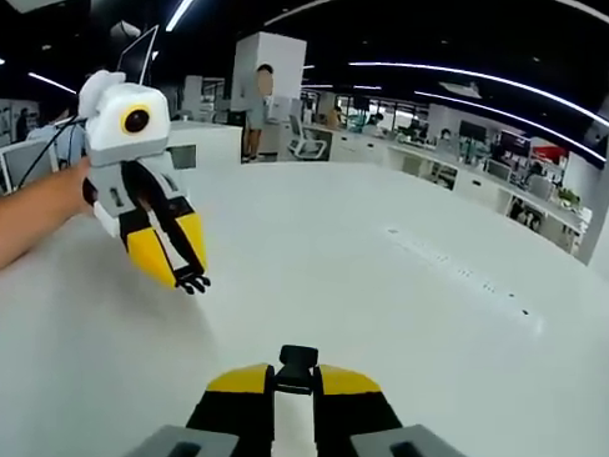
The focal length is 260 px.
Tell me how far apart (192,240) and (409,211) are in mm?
415

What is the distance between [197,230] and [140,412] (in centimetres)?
13.8

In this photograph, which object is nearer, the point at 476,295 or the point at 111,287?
the point at 111,287

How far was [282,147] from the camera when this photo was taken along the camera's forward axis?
359.8 centimetres

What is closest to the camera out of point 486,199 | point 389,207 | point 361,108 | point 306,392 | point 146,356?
point 306,392

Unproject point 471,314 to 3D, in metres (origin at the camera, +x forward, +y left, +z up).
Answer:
(0.213, -0.167, -0.080)

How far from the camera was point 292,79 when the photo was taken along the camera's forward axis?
13.759 feet

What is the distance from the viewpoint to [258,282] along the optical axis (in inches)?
8.98

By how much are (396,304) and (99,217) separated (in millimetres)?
267

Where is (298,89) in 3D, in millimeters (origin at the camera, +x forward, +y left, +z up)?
(4316, 80, 2552)

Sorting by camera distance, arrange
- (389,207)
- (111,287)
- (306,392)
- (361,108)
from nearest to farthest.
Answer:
(306,392) < (111,287) < (389,207) < (361,108)

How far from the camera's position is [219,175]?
0.566 metres

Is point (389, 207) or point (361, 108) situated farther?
point (361, 108)

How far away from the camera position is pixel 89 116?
0.527 feet

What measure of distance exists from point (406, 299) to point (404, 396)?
4.30 inches

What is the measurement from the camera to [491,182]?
1645 mm

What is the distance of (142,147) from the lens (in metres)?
0.197

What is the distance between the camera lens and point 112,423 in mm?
84

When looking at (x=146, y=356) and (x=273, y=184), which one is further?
(x=273, y=184)

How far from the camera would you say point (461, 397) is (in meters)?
0.128

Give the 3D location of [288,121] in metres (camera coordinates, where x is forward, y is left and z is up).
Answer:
(3.469, 0.206, 1.504)

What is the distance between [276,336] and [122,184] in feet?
0.583

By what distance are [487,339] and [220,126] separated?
219.7 centimetres
